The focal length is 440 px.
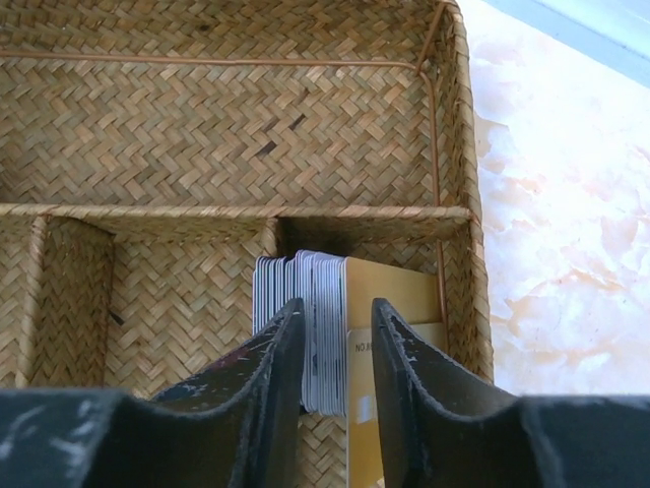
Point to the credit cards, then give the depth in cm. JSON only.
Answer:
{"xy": [319, 273], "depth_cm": 15.6}

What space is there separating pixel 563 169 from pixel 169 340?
0.227 meters

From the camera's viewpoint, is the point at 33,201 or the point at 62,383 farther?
the point at 33,201

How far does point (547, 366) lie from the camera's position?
217 millimetres

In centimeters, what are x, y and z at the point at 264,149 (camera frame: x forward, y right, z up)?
(23.5, -3.2, 5.0)

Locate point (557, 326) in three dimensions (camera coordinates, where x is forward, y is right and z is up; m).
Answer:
(0.221, 0.121, -0.043)

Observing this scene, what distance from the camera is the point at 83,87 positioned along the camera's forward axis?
0.786 ft

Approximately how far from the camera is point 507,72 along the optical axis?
0.807ft

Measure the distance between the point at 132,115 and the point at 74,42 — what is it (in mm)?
45

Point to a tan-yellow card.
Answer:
(397, 295)

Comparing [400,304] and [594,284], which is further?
[594,284]

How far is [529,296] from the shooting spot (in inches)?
8.80

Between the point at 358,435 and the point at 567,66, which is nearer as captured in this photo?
the point at 358,435

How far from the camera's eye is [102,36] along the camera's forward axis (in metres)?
0.228

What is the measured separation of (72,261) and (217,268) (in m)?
0.063

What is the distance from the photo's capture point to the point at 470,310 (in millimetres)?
175

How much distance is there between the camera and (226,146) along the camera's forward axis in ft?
0.773

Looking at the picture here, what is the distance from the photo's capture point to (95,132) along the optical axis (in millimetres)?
236

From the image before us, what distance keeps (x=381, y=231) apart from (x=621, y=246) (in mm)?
139

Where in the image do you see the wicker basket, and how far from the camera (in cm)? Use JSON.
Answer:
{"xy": [194, 132], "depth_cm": 23.7}
